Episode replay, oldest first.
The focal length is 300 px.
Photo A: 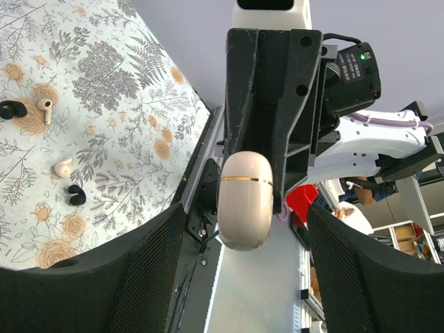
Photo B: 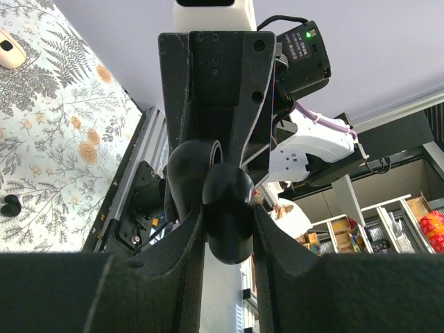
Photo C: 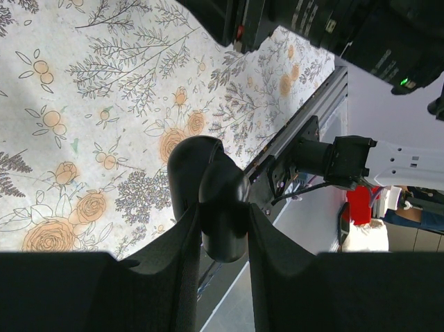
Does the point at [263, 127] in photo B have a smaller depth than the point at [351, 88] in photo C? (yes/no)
Yes
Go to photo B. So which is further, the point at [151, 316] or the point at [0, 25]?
point at [0, 25]
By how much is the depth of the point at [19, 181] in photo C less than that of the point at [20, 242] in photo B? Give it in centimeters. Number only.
14.4
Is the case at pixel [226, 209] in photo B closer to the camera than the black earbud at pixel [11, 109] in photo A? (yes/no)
Yes
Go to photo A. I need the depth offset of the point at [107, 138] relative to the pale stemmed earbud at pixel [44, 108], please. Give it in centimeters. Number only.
7.9
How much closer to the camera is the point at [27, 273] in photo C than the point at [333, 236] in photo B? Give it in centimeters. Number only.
395.9
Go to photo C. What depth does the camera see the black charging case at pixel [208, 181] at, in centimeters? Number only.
12.7
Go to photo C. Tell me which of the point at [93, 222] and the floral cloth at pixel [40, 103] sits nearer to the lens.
floral cloth at pixel [40, 103]
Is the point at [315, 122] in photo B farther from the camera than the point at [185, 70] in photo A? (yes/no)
No
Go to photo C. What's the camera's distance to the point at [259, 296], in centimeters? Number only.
9.1
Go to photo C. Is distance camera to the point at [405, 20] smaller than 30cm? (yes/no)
Yes
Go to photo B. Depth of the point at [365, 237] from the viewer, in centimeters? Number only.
377.0
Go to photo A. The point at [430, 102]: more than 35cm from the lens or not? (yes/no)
Yes
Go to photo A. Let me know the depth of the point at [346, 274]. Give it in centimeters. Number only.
8.8
